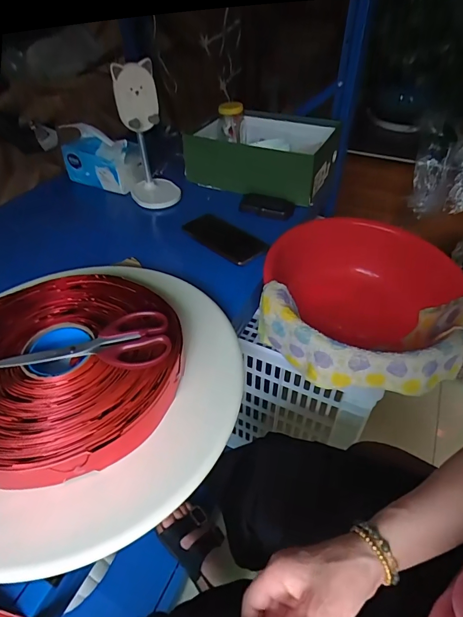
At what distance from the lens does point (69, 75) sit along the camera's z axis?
1.382m

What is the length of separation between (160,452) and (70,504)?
92 mm

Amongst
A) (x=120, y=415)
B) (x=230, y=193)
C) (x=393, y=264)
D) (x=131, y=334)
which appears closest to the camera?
(x=120, y=415)

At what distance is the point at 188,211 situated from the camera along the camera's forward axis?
0.822 meters

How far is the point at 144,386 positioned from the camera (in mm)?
395

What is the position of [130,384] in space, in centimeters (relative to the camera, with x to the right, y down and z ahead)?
(-10.7, 8.1, 39.7)

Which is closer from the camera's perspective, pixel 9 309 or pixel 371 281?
pixel 9 309

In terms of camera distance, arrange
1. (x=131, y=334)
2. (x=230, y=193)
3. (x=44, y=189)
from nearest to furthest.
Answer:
(x=131, y=334), (x=230, y=193), (x=44, y=189)

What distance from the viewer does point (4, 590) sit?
0.313 metres

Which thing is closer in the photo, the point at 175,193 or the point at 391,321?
the point at 391,321

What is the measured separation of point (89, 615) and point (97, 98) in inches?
46.72

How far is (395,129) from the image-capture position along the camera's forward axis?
1597 mm

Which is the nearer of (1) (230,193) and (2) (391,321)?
(2) (391,321)

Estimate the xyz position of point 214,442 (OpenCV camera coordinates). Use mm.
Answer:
(-18, 144, 401)

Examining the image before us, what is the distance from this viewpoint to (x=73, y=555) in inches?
12.58

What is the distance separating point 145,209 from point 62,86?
903 millimetres

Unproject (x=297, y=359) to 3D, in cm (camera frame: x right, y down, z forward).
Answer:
(10.3, 7.9, 58.4)

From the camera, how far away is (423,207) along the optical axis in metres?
1.363

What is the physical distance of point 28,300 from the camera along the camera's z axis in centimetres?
49.5

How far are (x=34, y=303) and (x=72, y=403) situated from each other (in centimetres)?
17.6

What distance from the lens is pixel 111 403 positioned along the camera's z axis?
0.380 m

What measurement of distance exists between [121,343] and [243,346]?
28.5 centimetres

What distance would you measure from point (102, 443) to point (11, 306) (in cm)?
25.1
